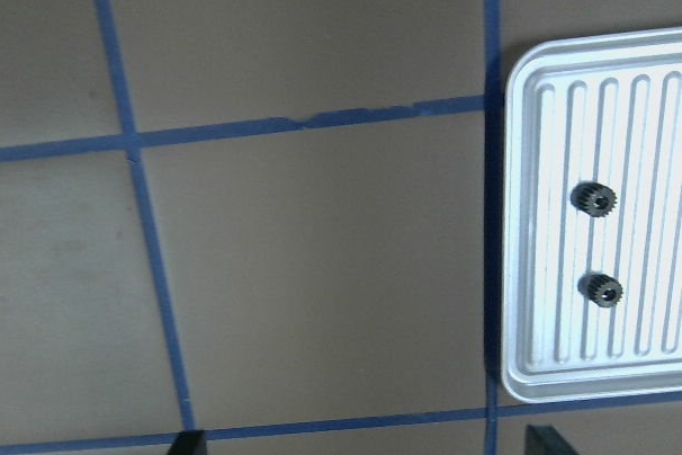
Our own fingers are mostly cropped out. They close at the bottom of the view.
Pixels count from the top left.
Moving forward 96 millimeters along where it's aimed, does the hand stay short of the small black bearing gear at (593, 197)? Answer yes or no.

Yes

Does aligning the hand with the small black bearing gear at (593, 197) involve moving right? Answer yes or no.

Yes

